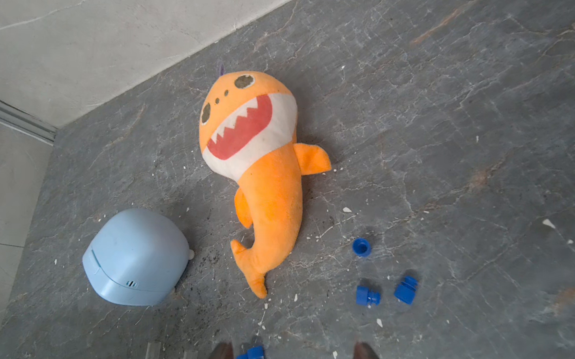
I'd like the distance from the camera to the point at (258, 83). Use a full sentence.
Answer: From the viewpoint of this photo, the point at (258, 83) is 11.1 inches away.
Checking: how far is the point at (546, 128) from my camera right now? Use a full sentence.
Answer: Measured from the camera, the point at (546, 128) is 8.8 inches away.
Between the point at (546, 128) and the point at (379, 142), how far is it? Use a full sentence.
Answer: The vector from the point at (379, 142) to the point at (546, 128) has a length of 5.5 inches.
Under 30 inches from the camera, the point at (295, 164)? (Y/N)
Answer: Y
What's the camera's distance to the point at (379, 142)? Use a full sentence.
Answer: The point at (379, 142) lies at roughly 11.4 inches from the camera.
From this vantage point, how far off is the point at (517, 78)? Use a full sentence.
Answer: Seen from the camera, the point at (517, 78) lies at a depth of 9.8 inches.
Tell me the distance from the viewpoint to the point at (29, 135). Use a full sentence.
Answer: In this image, the depth of the point at (29, 135) is roughly 27.7 inches.
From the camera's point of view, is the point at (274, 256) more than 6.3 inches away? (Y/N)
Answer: Y
